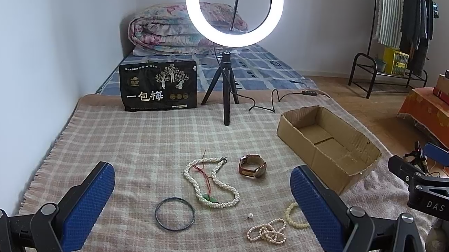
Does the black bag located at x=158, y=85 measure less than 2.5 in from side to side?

No

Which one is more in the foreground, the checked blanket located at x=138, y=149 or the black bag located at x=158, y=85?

The checked blanket is closer.

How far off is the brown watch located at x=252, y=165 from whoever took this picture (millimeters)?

Roughly 443 mm.

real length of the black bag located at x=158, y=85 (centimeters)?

Around 23.6 cm long.

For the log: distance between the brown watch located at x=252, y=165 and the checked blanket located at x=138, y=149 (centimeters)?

I'd say 26.7 cm.

